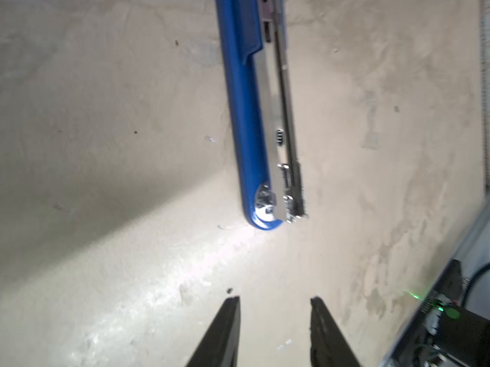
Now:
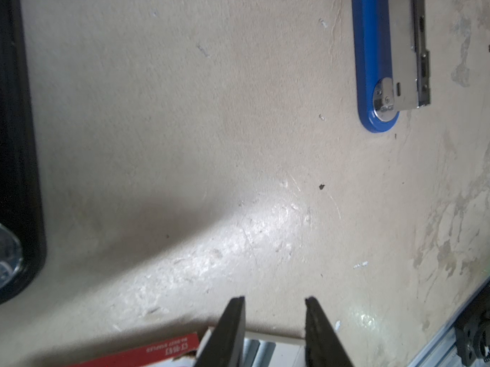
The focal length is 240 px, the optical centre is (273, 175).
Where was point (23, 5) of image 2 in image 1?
out of view
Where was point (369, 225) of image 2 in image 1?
[289, 305]
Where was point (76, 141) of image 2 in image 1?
out of view
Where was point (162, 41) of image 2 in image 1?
[6, 215]
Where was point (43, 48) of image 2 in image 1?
out of view
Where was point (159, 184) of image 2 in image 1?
[21, 358]
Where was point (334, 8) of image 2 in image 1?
[221, 121]
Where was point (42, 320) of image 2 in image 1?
out of view
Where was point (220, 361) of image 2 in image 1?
on the gripper
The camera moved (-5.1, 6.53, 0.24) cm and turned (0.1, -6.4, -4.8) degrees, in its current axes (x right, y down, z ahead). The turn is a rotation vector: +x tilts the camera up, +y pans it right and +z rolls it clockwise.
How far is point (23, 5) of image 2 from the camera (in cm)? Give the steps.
In image 1: out of view, so can't triangulate
Depth ~ 8.8 cm
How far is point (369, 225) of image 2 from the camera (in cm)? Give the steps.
In image 1: (289, 305)
Lens distortion: small, but non-square pixels can throw off triangulation
Depth ~ 19.3 cm
